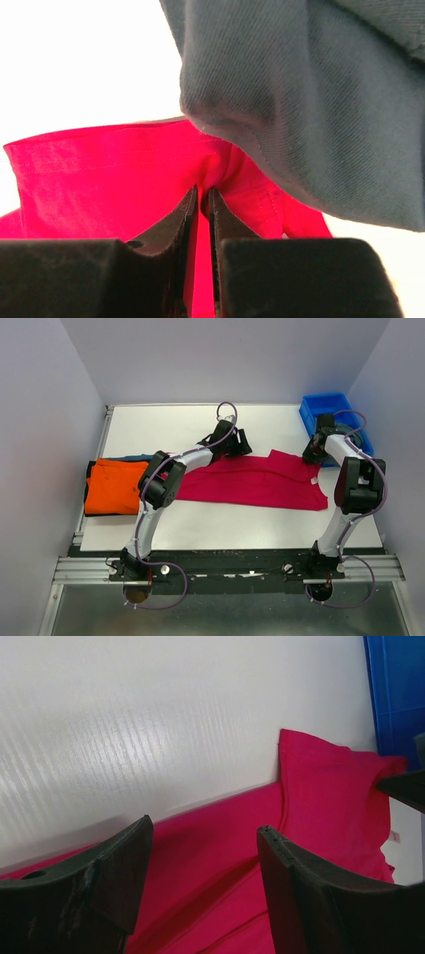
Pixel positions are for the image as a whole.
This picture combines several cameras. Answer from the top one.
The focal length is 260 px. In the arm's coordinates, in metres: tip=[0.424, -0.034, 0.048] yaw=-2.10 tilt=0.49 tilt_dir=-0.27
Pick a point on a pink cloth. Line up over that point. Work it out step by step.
Pink cloth: at (99, 179)
Going straight down, the gripper lands at: (208, 180)
Gap right in the picture: about -0.078 m
Gap up in the picture: about -0.006 m
Picture right, in the arm's axes = (cos(yaw), sin(yaw)) = (cos(-2.10), sin(-2.10)) = (-0.505, -0.863)
Picture up, in the arm's axes = (-sin(yaw), cos(yaw)) = (0.863, -0.505)
Move = gap right * picture right + gap up * picture up = -0.078 * (-0.505, -0.863) + (-0.006) * (0.863, -0.505) = (0.034, 0.070) m
Target = tip + move = (0.424, -0.034) + (0.034, 0.070) = (0.458, 0.036) m
Distance to move = sqrt(0.034^2 + 0.070^2) = 0.078 m
Already lined up (within 0.02 m)? 0.078 >= 0.02, so no
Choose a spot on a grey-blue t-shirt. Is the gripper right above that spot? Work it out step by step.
Grey-blue t-shirt: at (312, 86)
Going straight down, the gripper lands at: (208, 180)
Gap right in the picture: about 0.037 m
Gap up in the picture: about 0.069 m
Picture right, in the arm's axes = (cos(yaw), sin(yaw)) = (cos(-2.10), sin(-2.10)) = (-0.505, -0.863)
Picture up, in the arm's axes = (-sin(yaw), cos(yaw)) = (0.863, -0.505)
Move = gap right * picture right + gap up * picture up = 0.037 * (-0.505, -0.863) + 0.069 * (0.863, -0.505) = (0.041, -0.067) m
Target = tip + move = (0.424, -0.034) + (0.041, -0.067) = (0.465, -0.101) m
Distance to move = sqrt(0.041^2 + (-0.067)^2) = 0.079 m
Lined up (within 0.02 m)? 0.079 >= 0.02, so no
